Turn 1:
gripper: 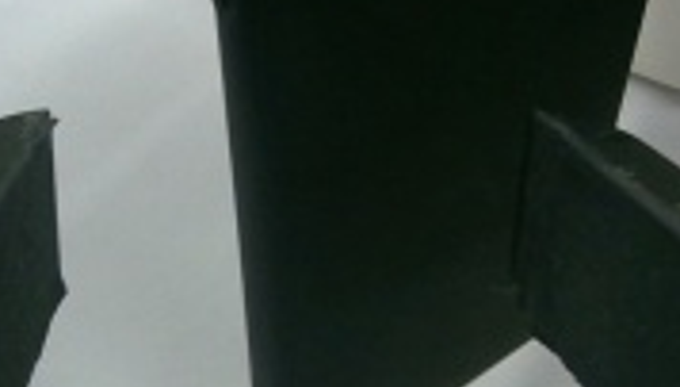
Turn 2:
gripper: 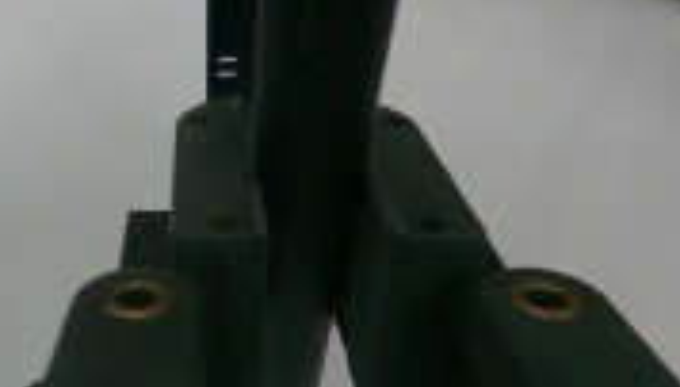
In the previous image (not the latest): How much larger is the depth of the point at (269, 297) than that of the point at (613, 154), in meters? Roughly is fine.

The point at (269, 297) sits 0.03 metres further back.

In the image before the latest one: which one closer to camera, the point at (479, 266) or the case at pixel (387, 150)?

The nearer one is the case at pixel (387, 150).

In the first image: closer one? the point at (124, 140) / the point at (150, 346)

Looks like the point at (150, 346).

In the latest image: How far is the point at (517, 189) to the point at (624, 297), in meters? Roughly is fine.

Around 0.04 metres, point to point.

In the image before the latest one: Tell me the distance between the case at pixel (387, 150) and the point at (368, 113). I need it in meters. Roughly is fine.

Straight line: 0.01 metres.

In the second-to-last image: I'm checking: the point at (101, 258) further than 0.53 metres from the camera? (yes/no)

no

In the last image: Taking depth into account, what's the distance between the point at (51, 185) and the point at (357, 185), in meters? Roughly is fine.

I'd say 0.15 metres.

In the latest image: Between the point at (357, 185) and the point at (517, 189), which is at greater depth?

the point at (517, 189)

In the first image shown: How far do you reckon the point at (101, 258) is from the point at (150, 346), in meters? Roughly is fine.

~0.03 metres

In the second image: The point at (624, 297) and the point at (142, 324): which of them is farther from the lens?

The point at (624, 297), it's more distant.

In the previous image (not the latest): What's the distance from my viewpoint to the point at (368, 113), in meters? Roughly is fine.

Around 0.11 metres.

